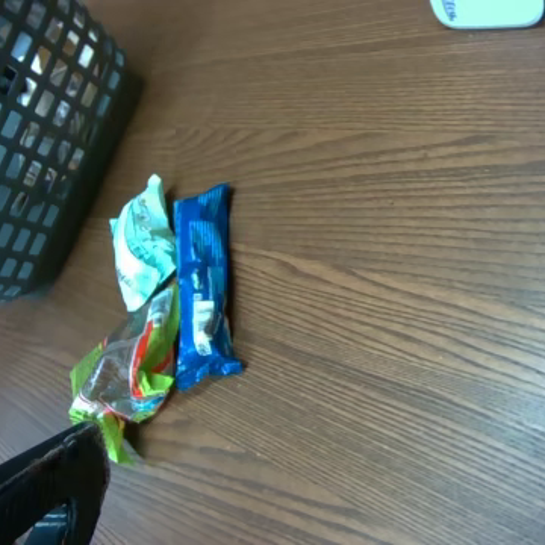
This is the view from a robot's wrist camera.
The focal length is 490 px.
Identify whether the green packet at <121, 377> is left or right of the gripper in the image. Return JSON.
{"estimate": "left"}

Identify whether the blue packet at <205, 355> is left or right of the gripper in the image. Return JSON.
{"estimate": "left"}

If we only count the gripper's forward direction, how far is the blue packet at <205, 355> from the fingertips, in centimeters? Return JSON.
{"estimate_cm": 26.4}

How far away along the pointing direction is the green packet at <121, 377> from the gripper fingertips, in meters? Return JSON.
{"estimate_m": 0.267}

